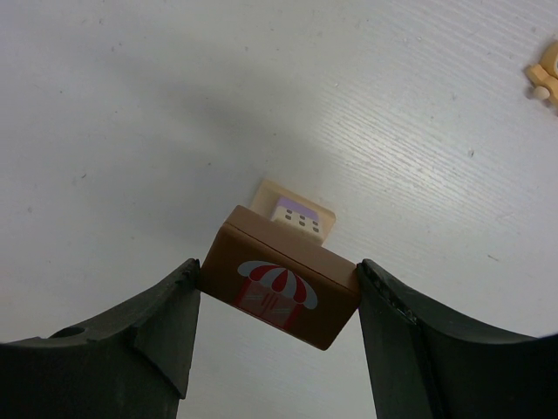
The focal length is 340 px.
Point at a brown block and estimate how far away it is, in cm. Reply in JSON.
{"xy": [283, 279], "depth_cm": 12.9}
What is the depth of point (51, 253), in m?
0.277
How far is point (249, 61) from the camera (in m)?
0.232
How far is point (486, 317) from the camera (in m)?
0.268
